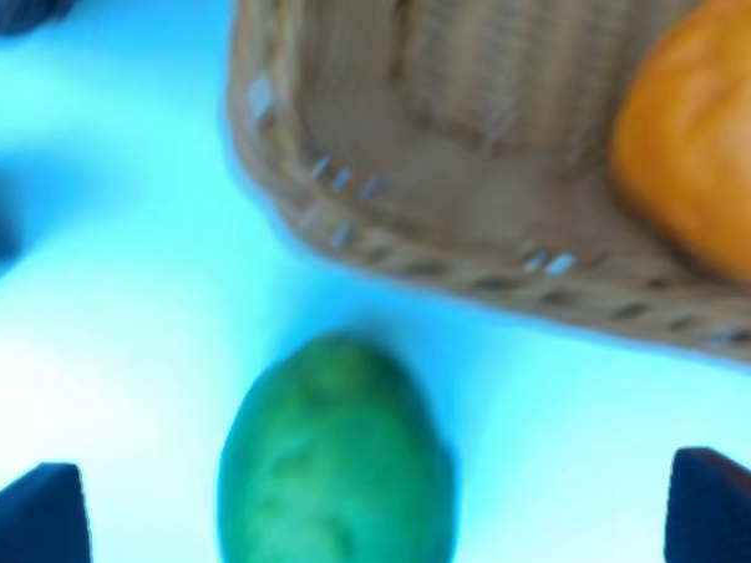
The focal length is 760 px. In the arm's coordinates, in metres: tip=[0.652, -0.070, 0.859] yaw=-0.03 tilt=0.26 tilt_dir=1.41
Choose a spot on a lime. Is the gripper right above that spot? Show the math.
Lime: pixel (333, 480)
Spot straight below the gripper: (344, 374)
Error right in the image: about -0.003 m
Error up in the image: about -0.022 m
Image right, in the arm's axes = (cos(yaw), sin(yaw)) = (cos(-0.03), sin(-0.03)) = (1.000, -0.030)
Image up, in the arm's axes = (-sin(yaw), cos(yaw)) = (0.030, 1.000)
Move = error right * image right + error up * image up = -0.003 * (1.000, -0.030) + (-0.022) * (0.030, 1.000) = (-0.004, -0.022) m
Goal = tip + move = (0.652, -0.070) + (-0.004, -0.022) = (0.648, -0.092) m
Distance to move = sqrt((-0.004)^2 + (-0.022)^2) = 0.022 m
Lined up (within 0.02 m)? 0.022 >= 0.02, so no
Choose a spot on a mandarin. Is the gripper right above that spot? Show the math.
Mandarin: pixel (689, 150)
Spot straight below the gripper: (344, 374)
Error right in the image: about 0.075 m
Error up in the image: about 0.056 m
Image right, in the arm's axes = (cos(yaw), sin(yaw)) = (cos(-0.03), sin(-0.03)) = (1.000, -0.030)
Image up, in the arm's axes = (-sin(yaw), cos(yaw)) = (0.030, 1.000)
Move = error right * image right + error up * image up = 0.075 * (1.000, -0.030) + 0.056 * (0.030, 1.000) = (0.077, 0.054) m
Goal = tip + move = (0.652, -0.070) + (0.077, 0.054) = (0.729, -0.016) m
Distance to move = sqrt(0.077^2 + 0.054^2) = 0.094 m
Lined up (within 0.02 m)? 0.094 >= 0.02, so no
